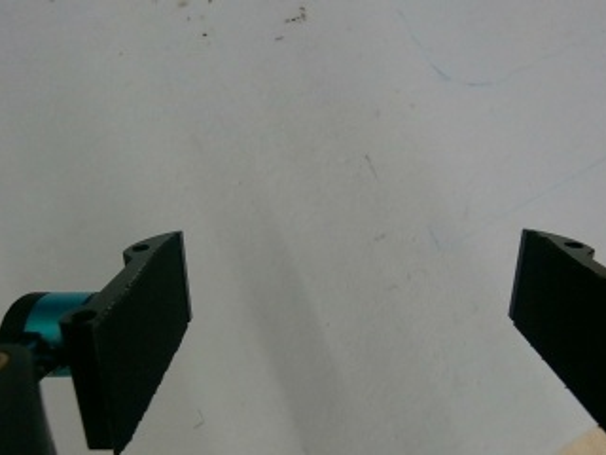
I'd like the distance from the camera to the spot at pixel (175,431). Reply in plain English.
The depth of the spot at pixel (175,431) is 0.197 m.
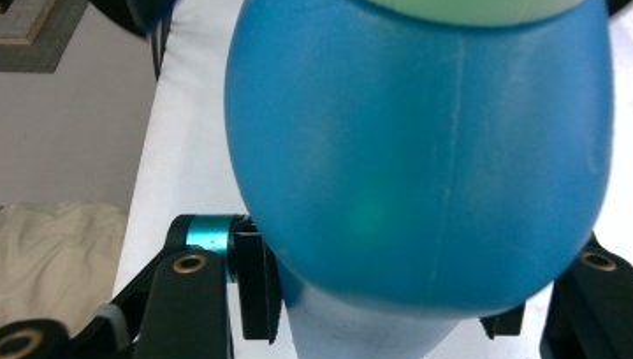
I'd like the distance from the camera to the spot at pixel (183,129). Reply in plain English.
The depth of the spot at pixel (183,129) is 0.300 m.
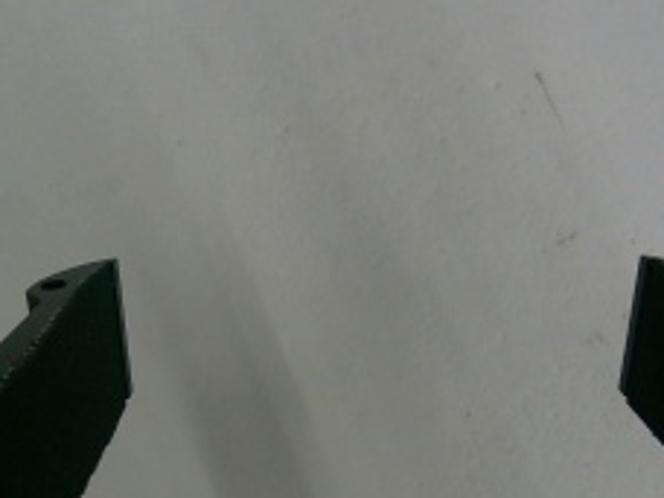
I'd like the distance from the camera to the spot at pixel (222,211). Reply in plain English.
The depth of the spot at pixel (222,211) is 0.163 m.
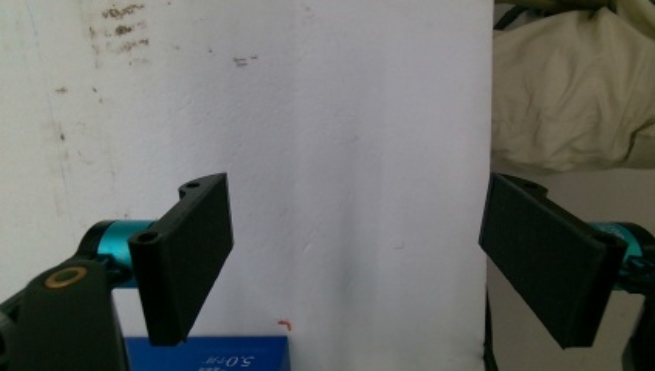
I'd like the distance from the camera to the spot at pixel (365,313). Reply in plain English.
The depth of the spot at pixel (365,313) is 0.243 m.
